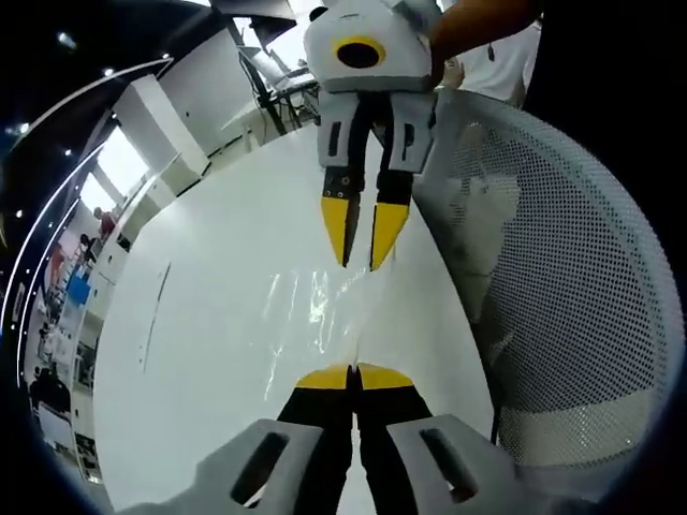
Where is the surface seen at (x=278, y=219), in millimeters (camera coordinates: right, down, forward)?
(-127, -68, 396)

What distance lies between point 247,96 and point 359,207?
177.53 inches

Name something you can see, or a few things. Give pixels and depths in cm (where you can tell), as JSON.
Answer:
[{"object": "white table", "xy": [193, 322], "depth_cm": 31.8}, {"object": "clear plastic zip bag", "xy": [312, 312]}, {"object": "white mesh chair", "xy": [558, 279]}]

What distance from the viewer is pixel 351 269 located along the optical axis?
283 mm

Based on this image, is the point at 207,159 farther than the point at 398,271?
Yes

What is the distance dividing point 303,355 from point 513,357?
0.749ft

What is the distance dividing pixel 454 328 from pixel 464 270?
0.076 metres

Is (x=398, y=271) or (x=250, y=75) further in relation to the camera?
(x=250, y=75)

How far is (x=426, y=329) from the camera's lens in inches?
8.34

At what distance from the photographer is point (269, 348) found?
0.252m

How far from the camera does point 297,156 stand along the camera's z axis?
0.538 metres

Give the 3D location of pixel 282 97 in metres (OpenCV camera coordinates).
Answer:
(-0.230, -0.556, 0.625)

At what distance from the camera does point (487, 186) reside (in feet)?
0.652

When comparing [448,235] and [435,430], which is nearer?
[435,430]

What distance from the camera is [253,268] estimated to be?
1.119 feet

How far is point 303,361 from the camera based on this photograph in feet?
0.759

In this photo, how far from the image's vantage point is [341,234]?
0.167 metres

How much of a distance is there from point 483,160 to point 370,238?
175 millimetres
